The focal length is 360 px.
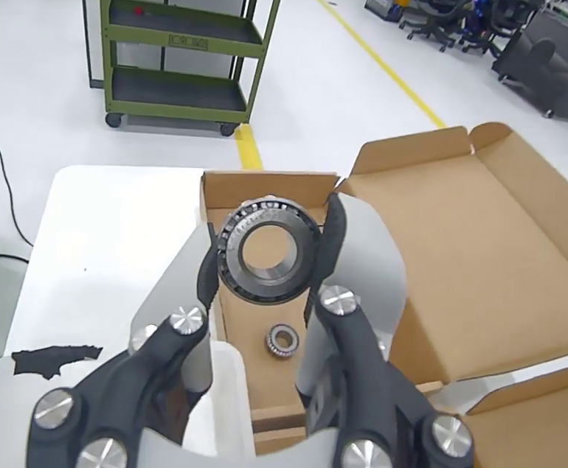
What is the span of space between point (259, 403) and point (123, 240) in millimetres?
267

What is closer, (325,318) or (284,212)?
(325,318)

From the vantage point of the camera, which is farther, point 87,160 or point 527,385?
point 87,160

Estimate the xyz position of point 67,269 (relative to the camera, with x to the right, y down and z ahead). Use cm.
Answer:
(-26.7, 4.3, 40.8)

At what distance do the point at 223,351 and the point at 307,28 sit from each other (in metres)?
2.971

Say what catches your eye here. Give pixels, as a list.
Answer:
- large bearing (266,252)

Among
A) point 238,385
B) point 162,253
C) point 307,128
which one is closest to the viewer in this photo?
point 238,385

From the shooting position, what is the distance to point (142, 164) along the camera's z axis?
53.54 inches

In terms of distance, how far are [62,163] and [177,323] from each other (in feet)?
4.813

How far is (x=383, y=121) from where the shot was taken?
6.602ft

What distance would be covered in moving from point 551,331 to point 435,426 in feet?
1.337

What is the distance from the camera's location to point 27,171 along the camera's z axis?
1191mm

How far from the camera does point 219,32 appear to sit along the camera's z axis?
1.318 m

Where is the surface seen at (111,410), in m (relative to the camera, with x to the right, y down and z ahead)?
(-0.033, 0.034, 0.065)

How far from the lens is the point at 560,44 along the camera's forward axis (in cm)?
237.5

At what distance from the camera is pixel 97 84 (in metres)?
1.608

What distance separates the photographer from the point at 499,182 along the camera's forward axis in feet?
1.659

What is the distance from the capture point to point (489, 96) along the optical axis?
2652mm
